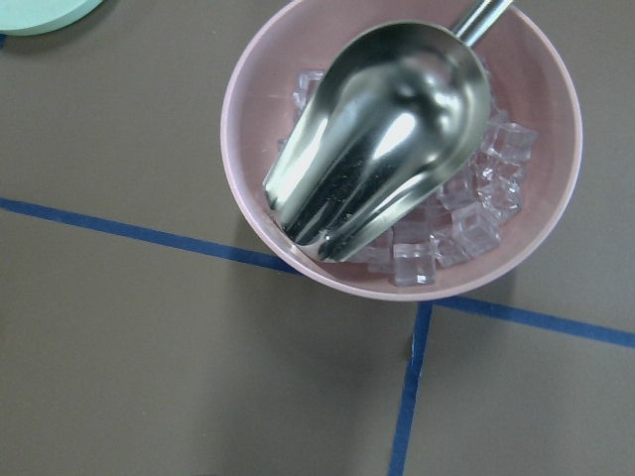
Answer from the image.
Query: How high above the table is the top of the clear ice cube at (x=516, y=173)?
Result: Measured up from the table, the highest point of the clear ice cube at (x=516, y=173) is at 2.1 in.
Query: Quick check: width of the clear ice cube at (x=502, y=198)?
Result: In reality, the clear ice cube at (x=502, y=198) is 1.0 in wide.
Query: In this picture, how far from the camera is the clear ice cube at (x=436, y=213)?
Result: In camera coordinates, the clear ice cube at (x=436, y=213) has a depth of 11.6 in.
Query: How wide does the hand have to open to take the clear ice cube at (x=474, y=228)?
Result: Side to side, the width of the clear ice cube at (x=474, y=228) is about 1.1 in.
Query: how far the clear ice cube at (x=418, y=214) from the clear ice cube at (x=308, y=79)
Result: The estimated distance from the clear ice cube at (x=308, y=79) to the clear ice cube at (x=418, y=214) is 4.7 in.
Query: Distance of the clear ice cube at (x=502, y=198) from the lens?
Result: The camera depth at the clear ice cube at (x=502, y=198) is 11.4 in.
